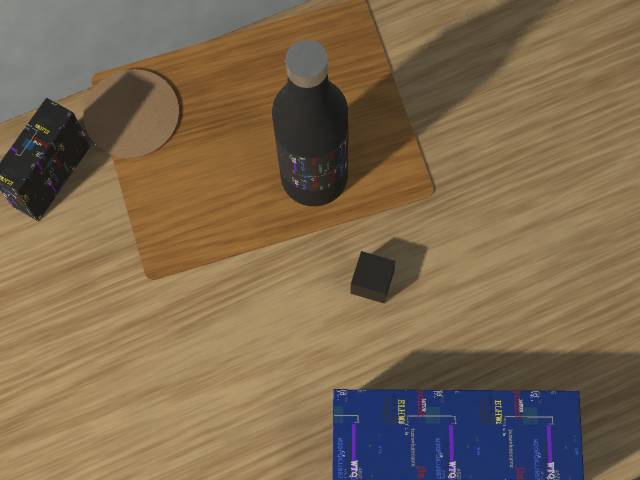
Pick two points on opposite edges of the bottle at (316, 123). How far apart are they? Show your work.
True size: about 5.8 cm
Endpoints: (273, 123), (347, 123)
Size in pixels = 347 - 273 = 74 px
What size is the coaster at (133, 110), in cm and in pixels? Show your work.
True size: about 8.6 cm
Endpoints: (98, 147), (164, 80)
Size in pixels = sqrt((164 - 98)^2 + (147 - 80)^2) = 94 px
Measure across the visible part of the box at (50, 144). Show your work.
True size: about 9.7 cm
Endpoints: (11, 203), (73, 113)
Size in pixels = sqrt((73 - 11)^2 + (203 - 113)^2) = 109 px
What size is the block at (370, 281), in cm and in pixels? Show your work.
True size: about 3.7 cm
Endpoints: (366, 297), (378, 256)
Size in pixels = sqrt((378 - 366)^2 + (297 - 256)^2) = 43 px
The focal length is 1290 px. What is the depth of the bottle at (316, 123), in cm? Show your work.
Depth = focal length * true size / size in pixels = 1290 * 5.8 / 74 = 101.1 cm
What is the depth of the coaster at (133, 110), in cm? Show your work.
Depth = focal length * true size / size in pixels = 1290 * 8.6 / 94 = 118.0 cm
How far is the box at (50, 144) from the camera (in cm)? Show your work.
Depth = focal length * true size / size in pixels = 1290 * 9.7 / 109 = 114.8 cm
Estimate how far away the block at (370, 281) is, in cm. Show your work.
Depth = focal length * true size / size in pixels = 1290 * 3.7 / 43 = 111.0 cm
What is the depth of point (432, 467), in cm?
99.0
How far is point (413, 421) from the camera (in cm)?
100.1
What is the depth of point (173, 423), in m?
1.076
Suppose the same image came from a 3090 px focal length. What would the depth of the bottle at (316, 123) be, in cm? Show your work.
Depth = focal length * true size / size in pixels = 3090 * 5.8 / 74 = 242.2 cm
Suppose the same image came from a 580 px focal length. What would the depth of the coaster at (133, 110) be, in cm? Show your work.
Depth = focal length * true size / size in pixels = 580 * 8.6 / 94 = 53.1 cm
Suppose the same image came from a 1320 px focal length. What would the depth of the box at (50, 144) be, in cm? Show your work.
Depth = focal length * true size / size in pixels = 1320 * 9.7 / 109 = 117.5 cm
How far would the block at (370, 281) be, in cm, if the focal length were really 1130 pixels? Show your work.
Depth = focal length * true size / size in pixels = 1130 * 3.7 / 43 = 97.2 cm
